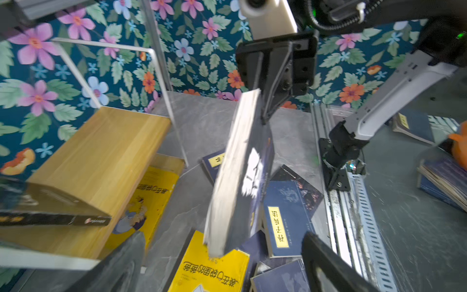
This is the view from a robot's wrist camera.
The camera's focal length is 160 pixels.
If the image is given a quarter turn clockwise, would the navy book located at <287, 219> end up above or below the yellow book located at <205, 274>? Below.
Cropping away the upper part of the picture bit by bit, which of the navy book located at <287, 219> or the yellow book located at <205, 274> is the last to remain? The yellow book.
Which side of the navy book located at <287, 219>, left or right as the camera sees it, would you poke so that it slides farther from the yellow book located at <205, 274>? Left.
